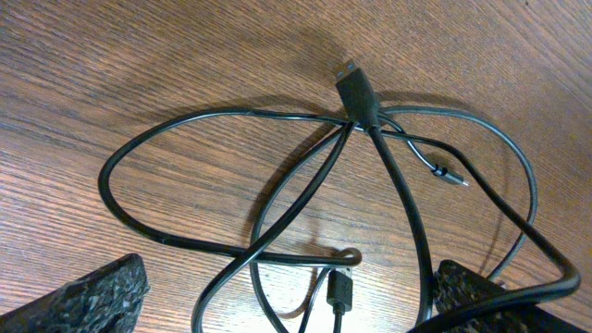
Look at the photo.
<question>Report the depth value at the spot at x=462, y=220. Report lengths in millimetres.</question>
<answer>209 millimetres.</answer>
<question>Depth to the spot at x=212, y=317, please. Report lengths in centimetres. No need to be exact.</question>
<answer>15 centimetres.</answer>
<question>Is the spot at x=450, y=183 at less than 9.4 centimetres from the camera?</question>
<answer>Nope.</answer>
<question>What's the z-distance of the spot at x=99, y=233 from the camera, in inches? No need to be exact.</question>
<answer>5 inches.</answer>
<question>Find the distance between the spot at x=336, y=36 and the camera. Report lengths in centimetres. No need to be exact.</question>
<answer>15 centimetres.</answer>
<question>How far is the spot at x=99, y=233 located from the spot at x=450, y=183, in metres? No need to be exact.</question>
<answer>0.20 metres.</answer>
